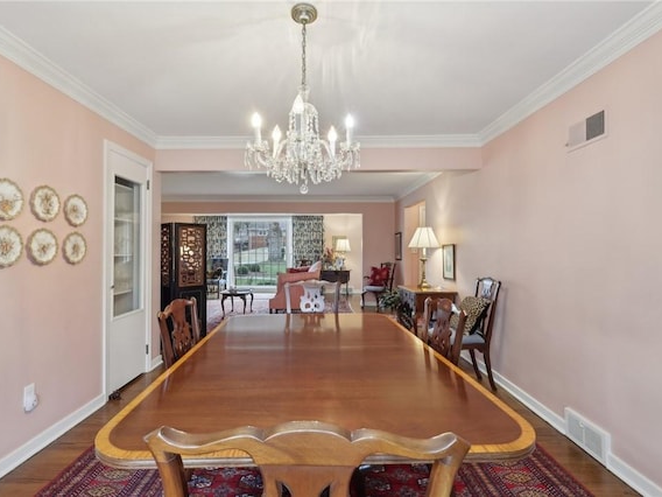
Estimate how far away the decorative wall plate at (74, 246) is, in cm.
275.4
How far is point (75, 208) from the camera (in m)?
2.771
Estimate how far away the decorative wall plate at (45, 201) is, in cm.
244.9
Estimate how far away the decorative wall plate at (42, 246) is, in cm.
243.0
